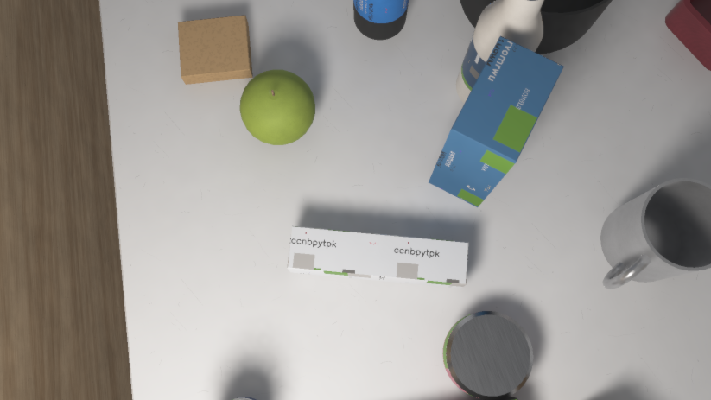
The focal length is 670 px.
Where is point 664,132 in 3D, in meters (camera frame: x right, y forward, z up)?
(0.338, 0.737, 0.074)

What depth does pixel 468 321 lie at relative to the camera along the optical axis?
2.162 ft

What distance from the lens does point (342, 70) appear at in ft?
2.473

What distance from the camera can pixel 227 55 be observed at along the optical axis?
28.91 inches

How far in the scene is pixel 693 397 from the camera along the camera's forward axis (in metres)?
0.677

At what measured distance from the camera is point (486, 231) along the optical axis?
2.343 feet

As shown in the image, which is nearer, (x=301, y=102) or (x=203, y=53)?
(x=301, y=102)

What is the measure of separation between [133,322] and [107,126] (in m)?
0.673

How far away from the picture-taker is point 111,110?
29.31 inches

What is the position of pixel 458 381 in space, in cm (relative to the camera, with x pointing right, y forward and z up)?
(9.9, 64.9, -17.5)

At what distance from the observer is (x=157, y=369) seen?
684 millimetres

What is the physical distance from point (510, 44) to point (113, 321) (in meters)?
0.854

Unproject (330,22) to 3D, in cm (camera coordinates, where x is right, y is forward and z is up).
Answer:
(-2.8, 76.7, 20.2)

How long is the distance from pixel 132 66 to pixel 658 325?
0.629 m

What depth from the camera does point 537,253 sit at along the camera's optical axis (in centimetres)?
70.9

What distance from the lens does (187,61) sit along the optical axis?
0.733 meters

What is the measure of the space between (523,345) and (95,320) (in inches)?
27.61

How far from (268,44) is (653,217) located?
1.506ft

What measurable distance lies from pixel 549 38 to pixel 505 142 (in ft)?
0.744
